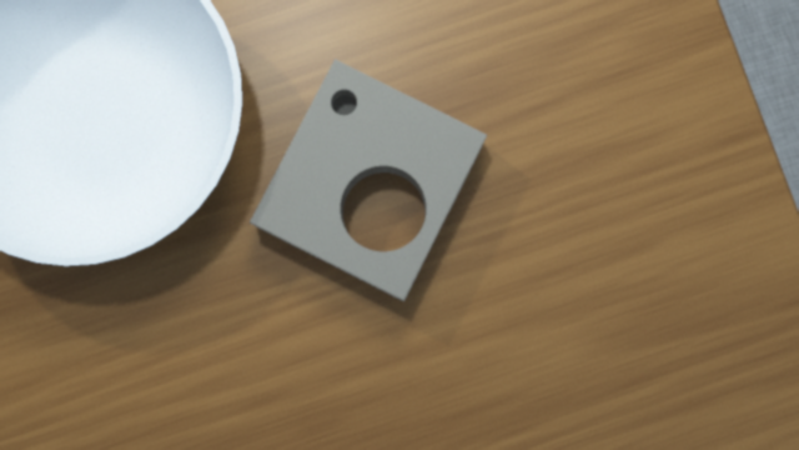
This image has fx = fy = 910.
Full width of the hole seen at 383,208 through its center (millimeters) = 35
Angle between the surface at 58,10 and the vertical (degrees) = 51
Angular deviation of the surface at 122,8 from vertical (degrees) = 52
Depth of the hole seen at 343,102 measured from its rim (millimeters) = 11
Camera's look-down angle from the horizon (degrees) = 85
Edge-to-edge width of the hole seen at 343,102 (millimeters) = 11
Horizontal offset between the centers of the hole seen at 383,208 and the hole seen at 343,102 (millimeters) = 47
